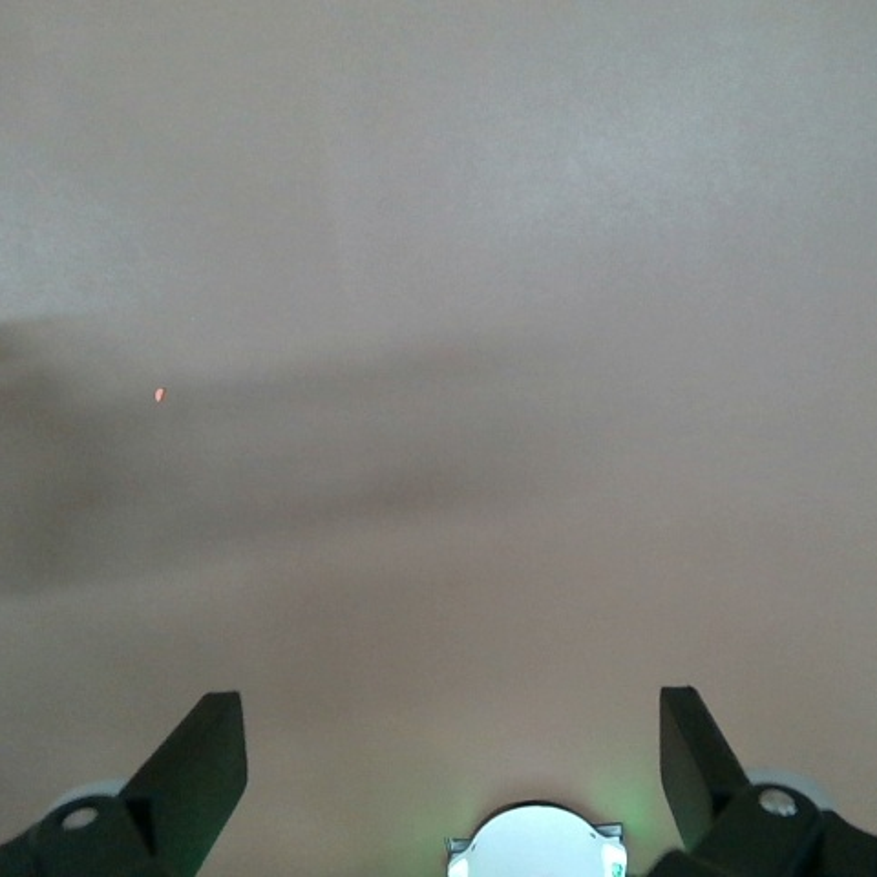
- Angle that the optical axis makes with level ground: 74 degrees
